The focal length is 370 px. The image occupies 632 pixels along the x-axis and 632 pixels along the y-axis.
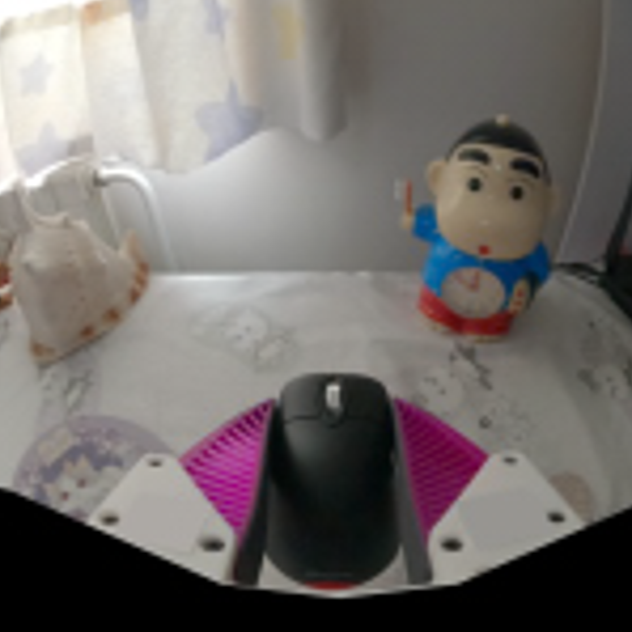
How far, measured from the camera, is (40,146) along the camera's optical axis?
524 millimetres

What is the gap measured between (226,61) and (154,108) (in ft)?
0.41

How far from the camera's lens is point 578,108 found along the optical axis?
45.6cm

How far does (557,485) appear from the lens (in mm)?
252

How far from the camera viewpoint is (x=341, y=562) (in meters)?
0.11

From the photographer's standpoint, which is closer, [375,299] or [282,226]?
[375,299]

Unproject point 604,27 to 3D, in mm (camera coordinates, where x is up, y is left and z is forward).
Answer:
(465, -489, 321)

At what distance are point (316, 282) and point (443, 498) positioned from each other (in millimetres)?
392

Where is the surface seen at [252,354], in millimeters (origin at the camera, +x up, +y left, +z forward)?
(-42, 68, 392)

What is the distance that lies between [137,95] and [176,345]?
38.2cm

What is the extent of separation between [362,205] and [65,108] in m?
0.64

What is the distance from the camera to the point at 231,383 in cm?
36.6

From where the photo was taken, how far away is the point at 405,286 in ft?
1.49

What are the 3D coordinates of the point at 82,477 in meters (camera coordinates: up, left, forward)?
(-0.165, 0.224, 0.276)

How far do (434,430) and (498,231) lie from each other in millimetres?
210

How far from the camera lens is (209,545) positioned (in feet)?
0.24

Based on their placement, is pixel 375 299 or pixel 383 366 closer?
pixel 383 366

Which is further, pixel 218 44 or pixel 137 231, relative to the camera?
pixel 137 231

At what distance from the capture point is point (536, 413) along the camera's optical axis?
30.9 centimetres

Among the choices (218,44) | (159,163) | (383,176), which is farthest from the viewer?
(383,176)

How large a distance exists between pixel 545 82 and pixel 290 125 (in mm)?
454

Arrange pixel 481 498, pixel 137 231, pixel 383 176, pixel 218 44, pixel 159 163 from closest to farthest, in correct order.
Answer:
pixel 481 498, pixel 218 44, pixel 159 163, pixel 383 176, pixel 137 231

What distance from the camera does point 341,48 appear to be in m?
0.41
